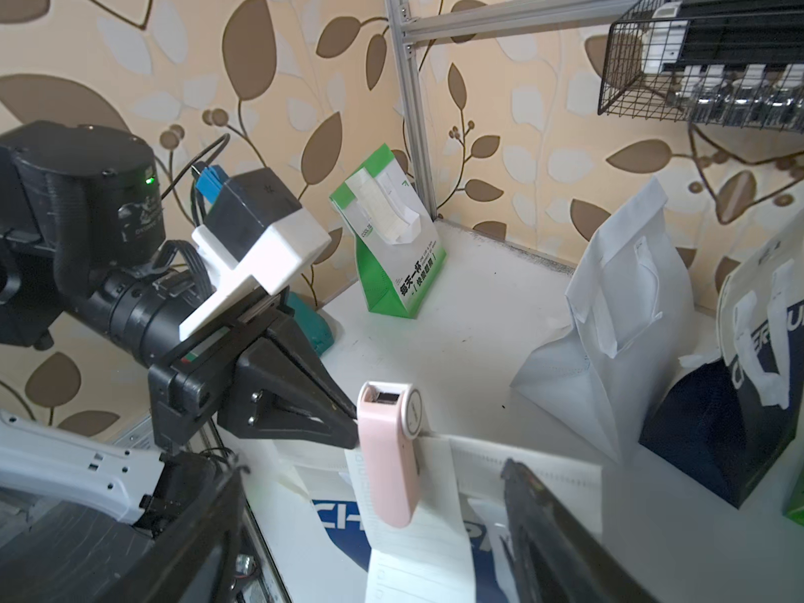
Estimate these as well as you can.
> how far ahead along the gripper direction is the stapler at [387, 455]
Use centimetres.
6
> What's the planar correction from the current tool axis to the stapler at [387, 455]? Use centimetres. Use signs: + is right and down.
(1, 6)
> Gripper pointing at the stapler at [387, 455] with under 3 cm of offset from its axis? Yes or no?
No.
